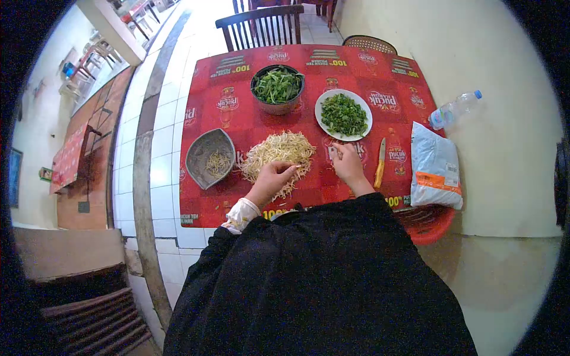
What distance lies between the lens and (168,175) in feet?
4.427

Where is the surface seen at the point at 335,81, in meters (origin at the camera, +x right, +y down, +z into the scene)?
(0.190, -0.421, 0.653)

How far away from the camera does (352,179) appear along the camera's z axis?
16.73 inches

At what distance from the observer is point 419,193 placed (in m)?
0.552

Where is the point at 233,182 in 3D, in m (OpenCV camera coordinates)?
(-0.194, -0.005, 0.618)

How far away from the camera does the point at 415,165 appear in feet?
1.879

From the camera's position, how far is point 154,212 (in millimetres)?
1295

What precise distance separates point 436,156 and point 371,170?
28.6cm

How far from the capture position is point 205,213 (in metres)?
0.607

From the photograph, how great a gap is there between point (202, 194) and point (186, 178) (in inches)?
3.82

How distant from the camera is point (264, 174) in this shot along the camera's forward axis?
40.8 cm

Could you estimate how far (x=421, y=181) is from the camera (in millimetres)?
541

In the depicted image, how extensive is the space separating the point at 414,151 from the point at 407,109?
23.2 cm

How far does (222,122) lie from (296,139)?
293 millimetres

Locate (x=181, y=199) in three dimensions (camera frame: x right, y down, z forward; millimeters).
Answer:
(-408, 59, 606)

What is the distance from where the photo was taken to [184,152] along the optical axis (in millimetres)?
623
